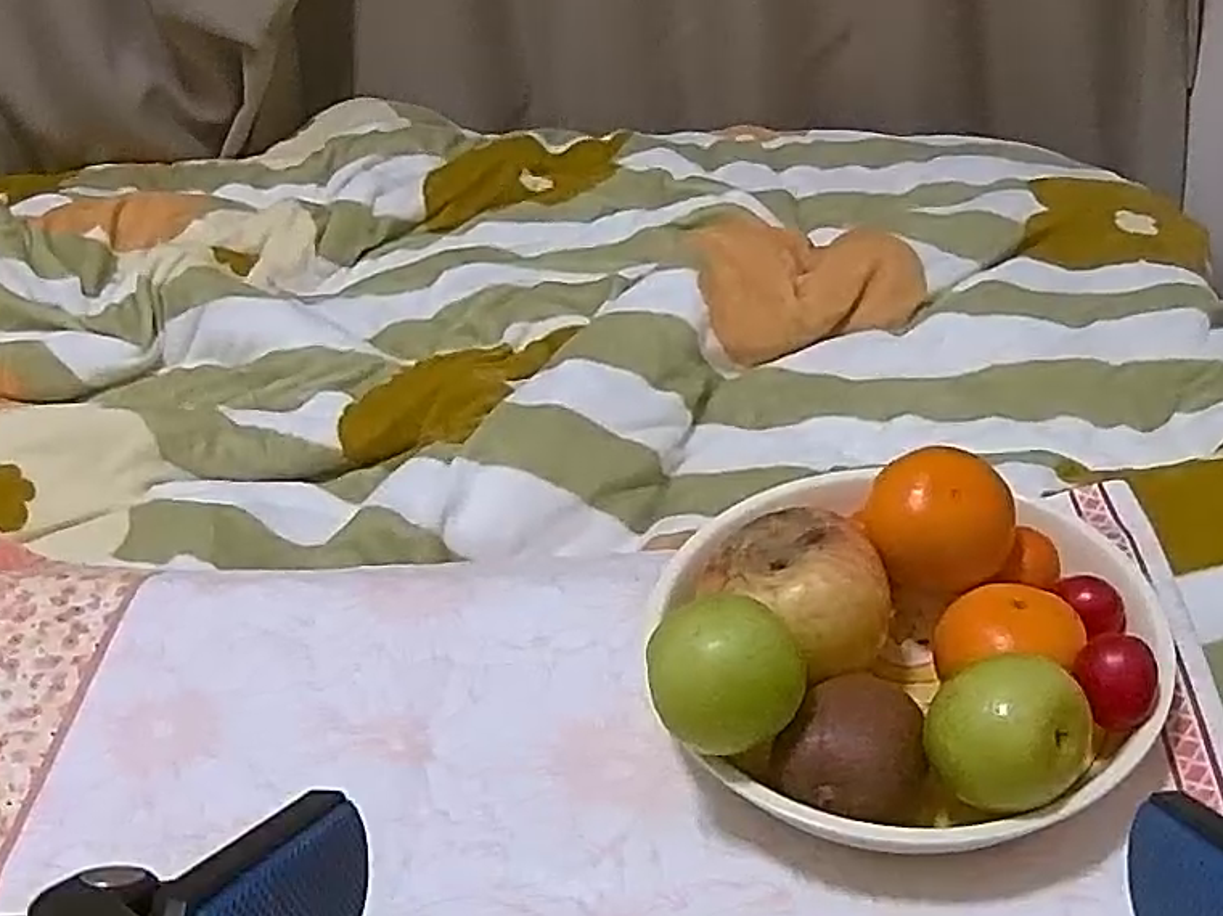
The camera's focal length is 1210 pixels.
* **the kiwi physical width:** 1.8 in
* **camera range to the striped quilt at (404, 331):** 41.5 in
